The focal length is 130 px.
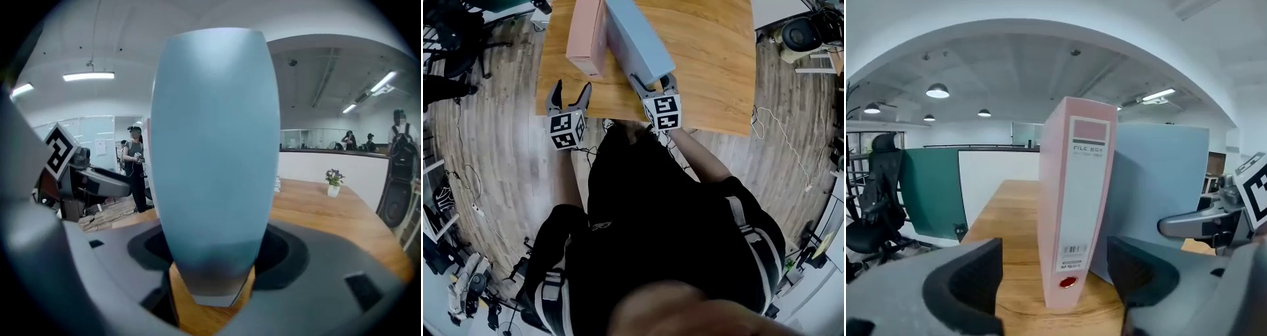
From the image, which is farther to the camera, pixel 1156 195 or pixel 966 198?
pixel 966 198

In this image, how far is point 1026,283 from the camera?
0.217 m

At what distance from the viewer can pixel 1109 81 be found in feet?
12.411

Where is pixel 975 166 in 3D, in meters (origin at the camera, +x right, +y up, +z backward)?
(-0.593, 0.013, -0.882)

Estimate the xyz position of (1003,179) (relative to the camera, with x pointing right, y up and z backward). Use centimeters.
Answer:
(-39.2, -8.0, -93.7)

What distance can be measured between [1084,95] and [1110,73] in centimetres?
177.9

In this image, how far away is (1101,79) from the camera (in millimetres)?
3709

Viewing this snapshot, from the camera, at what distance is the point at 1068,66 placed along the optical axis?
3.381 m

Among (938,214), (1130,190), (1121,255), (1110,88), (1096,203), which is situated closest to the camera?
(1121,255)

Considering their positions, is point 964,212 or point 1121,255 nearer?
point 1121,255

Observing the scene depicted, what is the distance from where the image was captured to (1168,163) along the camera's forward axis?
162 mm

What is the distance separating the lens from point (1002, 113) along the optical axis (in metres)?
5.378

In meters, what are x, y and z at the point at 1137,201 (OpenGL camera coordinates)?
(0.136, -0.056, -0.198)

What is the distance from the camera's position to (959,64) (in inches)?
107.02

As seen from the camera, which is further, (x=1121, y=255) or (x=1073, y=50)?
(x=1073, y=50)

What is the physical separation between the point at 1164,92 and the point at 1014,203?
15.282 feet

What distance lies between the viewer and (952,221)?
941 millimetres

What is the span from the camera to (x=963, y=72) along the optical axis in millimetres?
3158

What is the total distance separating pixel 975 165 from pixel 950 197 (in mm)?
371

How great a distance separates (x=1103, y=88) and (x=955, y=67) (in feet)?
15.912

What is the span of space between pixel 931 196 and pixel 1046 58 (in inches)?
158.95

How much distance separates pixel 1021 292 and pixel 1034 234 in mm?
194

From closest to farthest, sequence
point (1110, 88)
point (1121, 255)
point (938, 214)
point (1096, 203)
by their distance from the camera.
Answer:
point (1121, 255) < point (1096, 203) < point (938, 214) < point (1110, 88)
